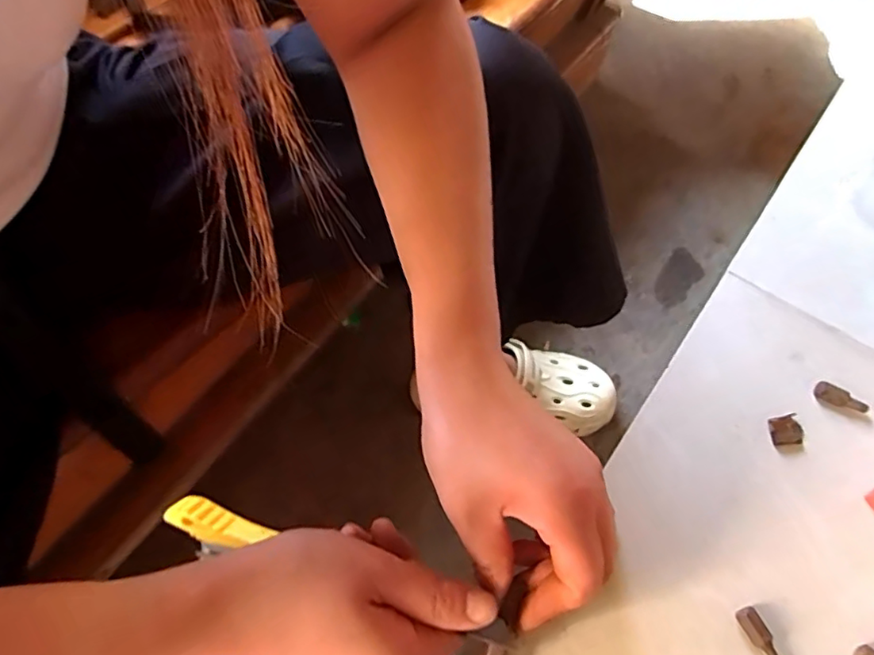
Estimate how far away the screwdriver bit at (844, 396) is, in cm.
35.1
